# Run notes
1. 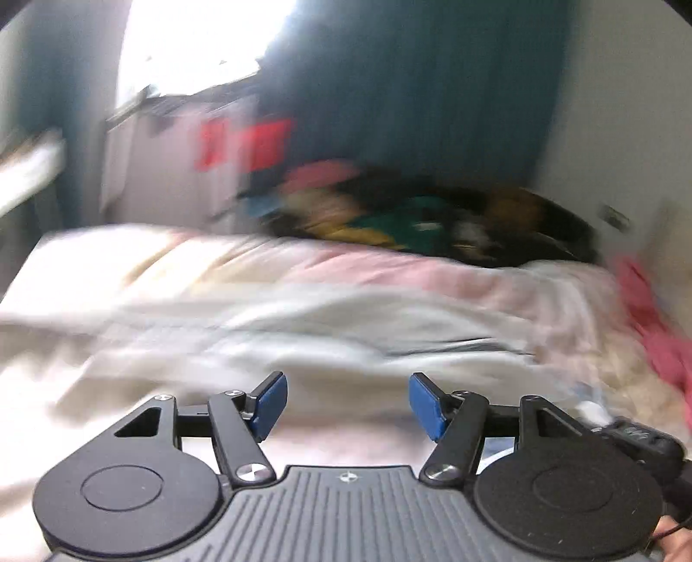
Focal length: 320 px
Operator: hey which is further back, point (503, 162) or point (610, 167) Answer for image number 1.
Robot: point (503, 162)
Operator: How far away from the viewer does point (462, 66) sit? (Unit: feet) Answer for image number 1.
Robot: 4.4
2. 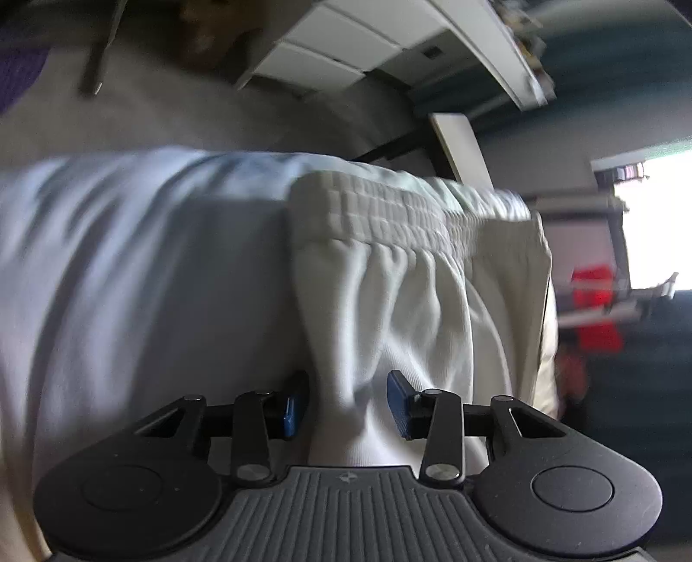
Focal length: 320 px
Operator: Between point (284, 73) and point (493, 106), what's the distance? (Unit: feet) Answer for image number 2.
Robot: 3.7
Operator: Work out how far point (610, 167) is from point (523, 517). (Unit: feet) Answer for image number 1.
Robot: 6.3
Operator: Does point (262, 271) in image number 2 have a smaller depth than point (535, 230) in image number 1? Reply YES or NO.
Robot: YES
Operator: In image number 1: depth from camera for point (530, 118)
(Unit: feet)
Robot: 4.9
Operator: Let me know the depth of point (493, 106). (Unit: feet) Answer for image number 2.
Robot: 4.5
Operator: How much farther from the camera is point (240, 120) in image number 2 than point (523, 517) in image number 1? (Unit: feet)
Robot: 2.8
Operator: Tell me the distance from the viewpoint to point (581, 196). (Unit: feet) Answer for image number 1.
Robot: 4.6
